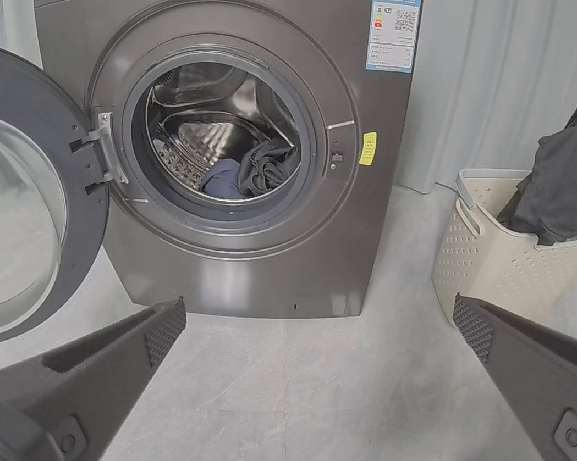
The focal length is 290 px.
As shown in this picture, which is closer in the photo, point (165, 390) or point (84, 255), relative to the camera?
point (84, 255)

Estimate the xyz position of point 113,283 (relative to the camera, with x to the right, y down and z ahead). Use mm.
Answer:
(-520, 177, 807)

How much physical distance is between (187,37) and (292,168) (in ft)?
1.149

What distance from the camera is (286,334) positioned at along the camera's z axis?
28.66 inches

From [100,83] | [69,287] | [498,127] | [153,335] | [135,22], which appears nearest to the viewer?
[153,335]

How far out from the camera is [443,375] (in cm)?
61.2

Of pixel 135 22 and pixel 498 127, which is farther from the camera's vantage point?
pixel 498 127

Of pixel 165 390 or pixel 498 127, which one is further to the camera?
pixel 498 127

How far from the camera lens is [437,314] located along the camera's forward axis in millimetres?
740

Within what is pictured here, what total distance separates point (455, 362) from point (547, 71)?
3.934 ft

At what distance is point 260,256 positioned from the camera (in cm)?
58.7

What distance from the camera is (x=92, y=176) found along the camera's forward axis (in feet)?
1.375

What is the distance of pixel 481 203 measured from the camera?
686 mm

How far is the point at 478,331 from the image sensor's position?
0.084 meters

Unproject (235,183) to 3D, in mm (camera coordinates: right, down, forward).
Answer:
(-118, -102, 628)

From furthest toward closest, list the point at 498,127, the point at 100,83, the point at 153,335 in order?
the point at 498,127, the point at 100,83, the point at 153,335

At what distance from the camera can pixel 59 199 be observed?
1.285 feet

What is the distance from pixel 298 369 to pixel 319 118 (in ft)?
1.814

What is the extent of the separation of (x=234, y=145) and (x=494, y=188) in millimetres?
731

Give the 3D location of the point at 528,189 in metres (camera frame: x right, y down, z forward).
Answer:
(0.393, -0.047, 0.377)

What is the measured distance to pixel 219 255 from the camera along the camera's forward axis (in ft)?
1.949

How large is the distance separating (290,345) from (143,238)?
0.416 metres

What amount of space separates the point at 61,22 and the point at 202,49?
0.246 meters
